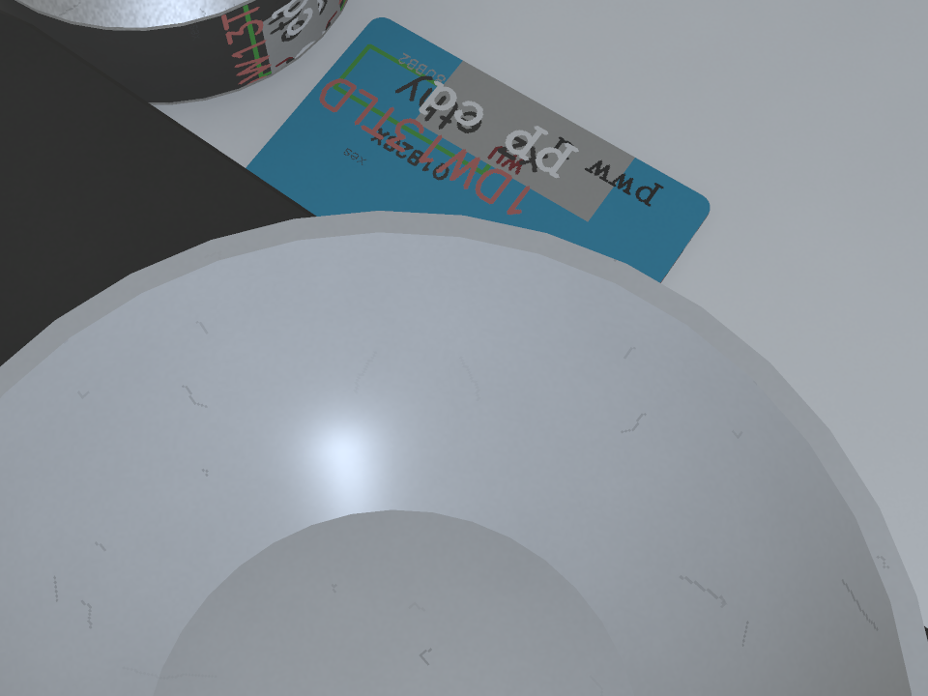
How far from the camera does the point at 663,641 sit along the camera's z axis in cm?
18.5

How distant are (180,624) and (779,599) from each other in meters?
0.076

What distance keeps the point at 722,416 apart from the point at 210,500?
6.7 cm

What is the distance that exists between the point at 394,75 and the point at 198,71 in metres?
0.043

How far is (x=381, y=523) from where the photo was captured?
19.5cm

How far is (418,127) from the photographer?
31.1 centimetres

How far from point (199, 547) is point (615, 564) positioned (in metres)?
0.054

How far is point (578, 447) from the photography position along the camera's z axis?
0.619 feet

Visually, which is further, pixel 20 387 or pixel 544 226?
pixel 544 226

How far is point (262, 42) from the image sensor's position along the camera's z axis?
301 millimetres

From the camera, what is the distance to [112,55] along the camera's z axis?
294 millimetres

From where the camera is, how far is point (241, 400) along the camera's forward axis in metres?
0.188

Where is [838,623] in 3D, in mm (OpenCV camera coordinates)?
(43, 31, 166)

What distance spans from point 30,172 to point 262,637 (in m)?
0.082

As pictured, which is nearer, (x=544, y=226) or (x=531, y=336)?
(x=531, y=336)

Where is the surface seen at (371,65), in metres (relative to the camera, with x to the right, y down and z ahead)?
(-0.020, -0.061, 0.318)

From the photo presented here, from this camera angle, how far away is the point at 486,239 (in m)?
0.177

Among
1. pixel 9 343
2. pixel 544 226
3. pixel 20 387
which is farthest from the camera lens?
pixel 544 226

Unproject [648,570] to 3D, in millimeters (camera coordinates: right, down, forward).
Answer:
(23, 28, 187)

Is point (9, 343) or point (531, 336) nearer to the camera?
point (531, 336)

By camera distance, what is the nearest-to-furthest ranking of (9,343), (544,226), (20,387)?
(20,387) < (9,343) < (544,226)

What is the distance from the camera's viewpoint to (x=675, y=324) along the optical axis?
173 millimetres
